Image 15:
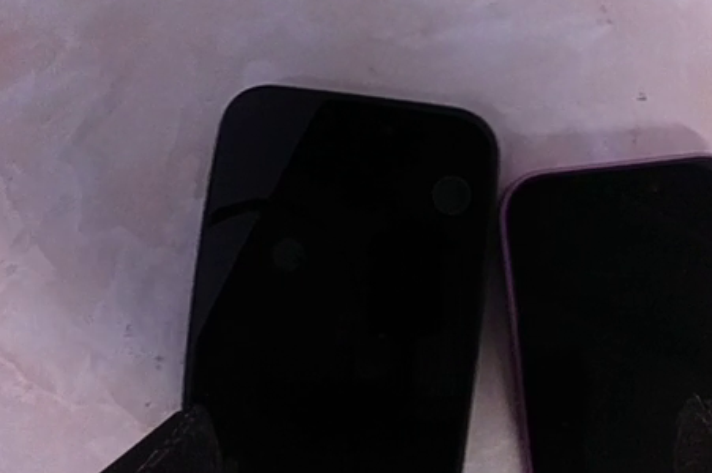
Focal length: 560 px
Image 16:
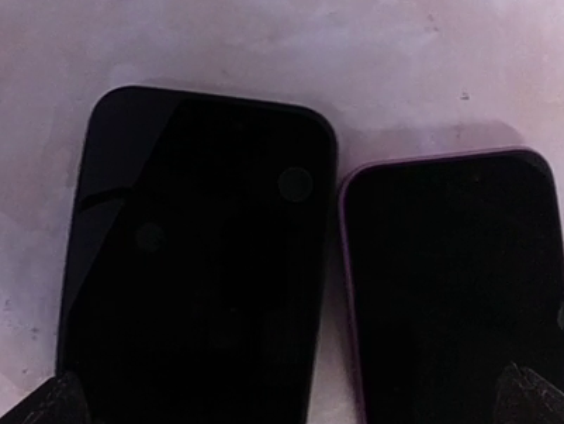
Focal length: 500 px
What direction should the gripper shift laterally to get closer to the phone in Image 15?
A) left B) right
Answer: B)
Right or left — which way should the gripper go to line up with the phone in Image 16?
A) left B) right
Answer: B)
